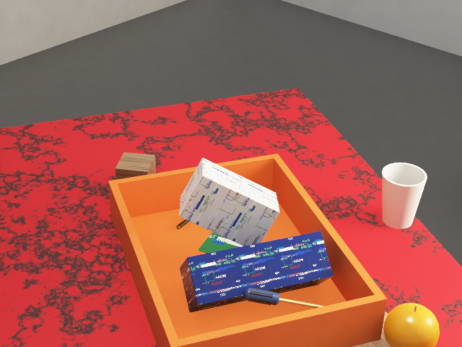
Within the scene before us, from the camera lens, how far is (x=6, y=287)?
46.08 inches

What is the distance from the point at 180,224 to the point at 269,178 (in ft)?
0.621

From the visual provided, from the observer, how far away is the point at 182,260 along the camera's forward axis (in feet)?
4.022

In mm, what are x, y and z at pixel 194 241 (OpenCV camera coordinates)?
(-59, 110, 1269)

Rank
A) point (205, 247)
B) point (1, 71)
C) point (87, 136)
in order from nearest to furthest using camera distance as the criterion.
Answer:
1. point (205, 247)
2. point (87, 136)
3. point (1, 71)

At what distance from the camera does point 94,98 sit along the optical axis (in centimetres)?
365.9

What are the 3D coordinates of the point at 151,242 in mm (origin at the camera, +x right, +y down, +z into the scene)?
(-128, 112, 1264)

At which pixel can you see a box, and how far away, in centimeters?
[255, 270], 109.6 centimeters

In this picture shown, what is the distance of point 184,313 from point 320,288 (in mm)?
210

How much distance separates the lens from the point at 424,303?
1154mm

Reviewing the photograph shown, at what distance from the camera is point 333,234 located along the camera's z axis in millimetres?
1170

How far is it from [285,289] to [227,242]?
0.167 meters

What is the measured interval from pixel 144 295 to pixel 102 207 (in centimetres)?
28.3

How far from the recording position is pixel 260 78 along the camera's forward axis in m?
3.877

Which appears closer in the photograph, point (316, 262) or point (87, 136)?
point (316, 262)

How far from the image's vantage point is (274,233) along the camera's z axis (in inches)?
50.77

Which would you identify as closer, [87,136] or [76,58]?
[87,136]

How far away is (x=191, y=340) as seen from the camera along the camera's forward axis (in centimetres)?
97.6
